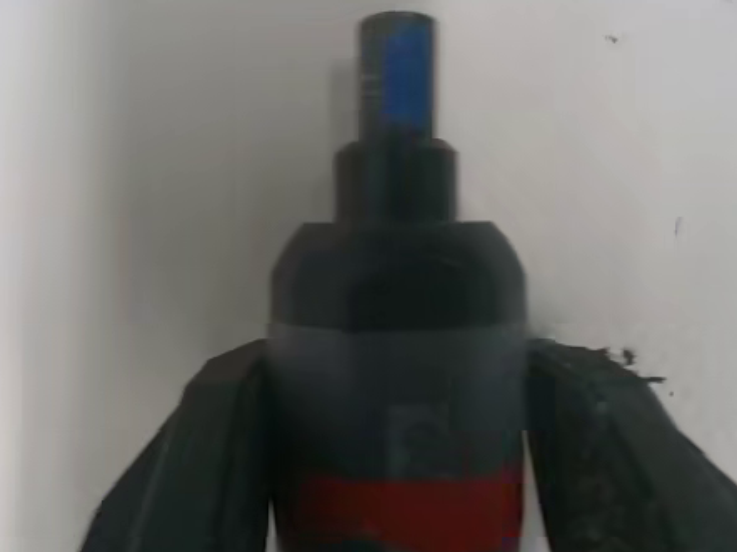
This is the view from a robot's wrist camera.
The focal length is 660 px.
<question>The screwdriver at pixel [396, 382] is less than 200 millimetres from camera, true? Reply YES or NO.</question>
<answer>YES.</answer>
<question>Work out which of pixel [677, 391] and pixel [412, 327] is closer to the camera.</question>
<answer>Pixel [412, 327].</answer>
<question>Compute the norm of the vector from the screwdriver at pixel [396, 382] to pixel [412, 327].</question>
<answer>Roughly 7 millimetres.</answer>
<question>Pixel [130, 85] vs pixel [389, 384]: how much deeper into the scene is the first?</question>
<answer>Roughly 28 millimetres.</answer>
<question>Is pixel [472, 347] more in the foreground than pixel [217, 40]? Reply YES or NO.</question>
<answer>YES.</answer>
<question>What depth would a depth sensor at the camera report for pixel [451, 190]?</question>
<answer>Roughly 89 millimetres.</answer>
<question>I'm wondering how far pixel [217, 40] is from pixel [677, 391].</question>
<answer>Roughly 96 millimetres.</answer>
